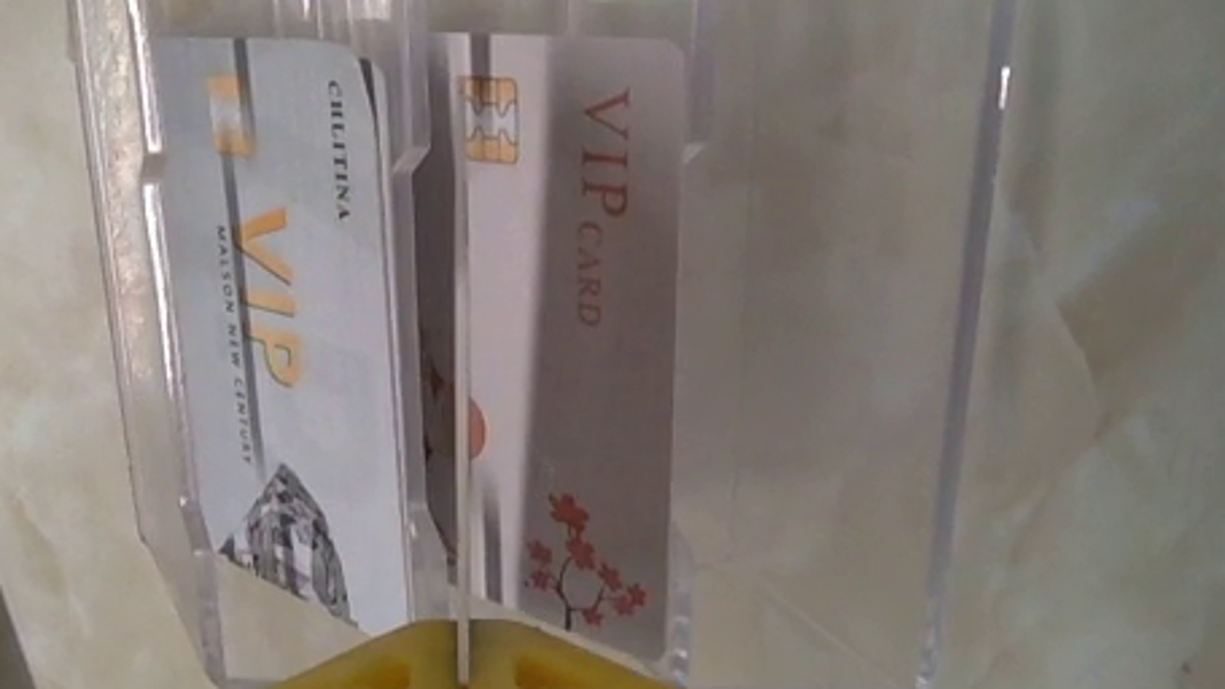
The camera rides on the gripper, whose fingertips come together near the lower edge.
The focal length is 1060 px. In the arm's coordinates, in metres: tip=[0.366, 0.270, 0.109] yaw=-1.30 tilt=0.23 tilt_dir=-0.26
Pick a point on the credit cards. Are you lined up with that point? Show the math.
Credit cards: pixel (289, 348)
Where the gripper would land: (420, 447)
Gap right in the image ≈ -0.017 m
Gap up in the image ≈ 0.011 m
Image right, in the arm's axes = (cos(yaw), sin(yaw)) = (cos(-1.30), sin(-1.30)) = (0.267, -0.964)
Image up, in the arm's axes = (-sin(yaw), cos(yaw)) = (0.964, 0.267)
Move = gap right · image right + gap up · image up = -0.017 · (0.267, -0.964) + 0.011 · (0.964, 0.267) = (0.006, 0.019) m
Target = tip + move = (0.366, 0.270) + (0.006, 0.019) = (0.372, 0.289) m
Length of the move = √(0.006² + 0.019²) = 0.01992 m
Lined up (within 0.02 m)? 0.01992 < 0.02, so yes
